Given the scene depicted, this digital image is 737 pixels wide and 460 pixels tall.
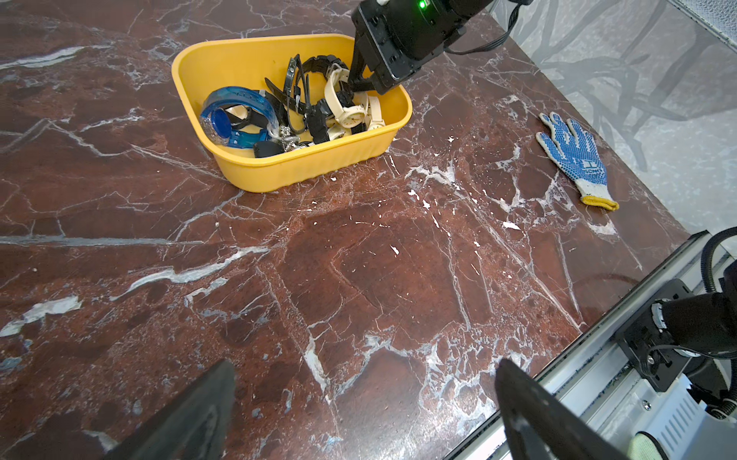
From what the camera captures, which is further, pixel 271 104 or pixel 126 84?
pixel 126 84

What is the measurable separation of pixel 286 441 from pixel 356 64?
0.345 meters

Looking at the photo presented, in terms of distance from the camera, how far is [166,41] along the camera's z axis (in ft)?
1.144

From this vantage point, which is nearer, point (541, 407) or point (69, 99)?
point (541, 407)

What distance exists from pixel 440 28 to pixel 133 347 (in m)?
0.345

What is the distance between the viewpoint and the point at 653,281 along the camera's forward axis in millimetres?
402

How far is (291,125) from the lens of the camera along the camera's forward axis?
0.319 metres

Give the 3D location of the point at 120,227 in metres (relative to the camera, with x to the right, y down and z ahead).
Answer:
(-0.227, -0.001, 0.237)

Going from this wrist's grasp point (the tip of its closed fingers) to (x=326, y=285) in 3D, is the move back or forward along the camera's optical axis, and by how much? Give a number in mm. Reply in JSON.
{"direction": "forward", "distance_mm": 168}

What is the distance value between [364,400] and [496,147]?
0.420 meters

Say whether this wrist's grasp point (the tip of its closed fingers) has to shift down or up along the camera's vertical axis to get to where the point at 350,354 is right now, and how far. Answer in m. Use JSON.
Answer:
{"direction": "down", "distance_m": 0.060}

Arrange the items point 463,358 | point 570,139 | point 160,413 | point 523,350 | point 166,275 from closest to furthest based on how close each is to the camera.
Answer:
1. point 160,413
2. point 166,275
3. point 463,358
4. point 523,350
5. point 570,139

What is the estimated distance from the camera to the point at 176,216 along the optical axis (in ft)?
0.835

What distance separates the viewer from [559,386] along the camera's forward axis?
284 mm

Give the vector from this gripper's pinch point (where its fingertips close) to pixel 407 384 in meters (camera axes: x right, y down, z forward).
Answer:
(0.038, 0.087, 0.148)

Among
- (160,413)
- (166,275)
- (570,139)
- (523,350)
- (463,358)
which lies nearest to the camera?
(160,413)

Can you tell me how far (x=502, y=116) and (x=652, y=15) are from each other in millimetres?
353

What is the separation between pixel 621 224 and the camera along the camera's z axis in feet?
1.467

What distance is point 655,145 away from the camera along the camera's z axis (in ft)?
1.778

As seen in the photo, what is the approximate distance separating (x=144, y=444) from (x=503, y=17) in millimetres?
1014

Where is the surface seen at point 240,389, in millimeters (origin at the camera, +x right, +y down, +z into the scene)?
(-103, 122, 209)

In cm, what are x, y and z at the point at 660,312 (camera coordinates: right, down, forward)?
(39.9, 10.7, 34.9)

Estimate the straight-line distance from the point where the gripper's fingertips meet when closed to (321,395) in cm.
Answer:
15.7

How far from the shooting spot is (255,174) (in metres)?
0.248

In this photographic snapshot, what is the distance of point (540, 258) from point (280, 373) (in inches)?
13.96

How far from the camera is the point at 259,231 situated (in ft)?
0.885

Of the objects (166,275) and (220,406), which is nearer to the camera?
(220,406)
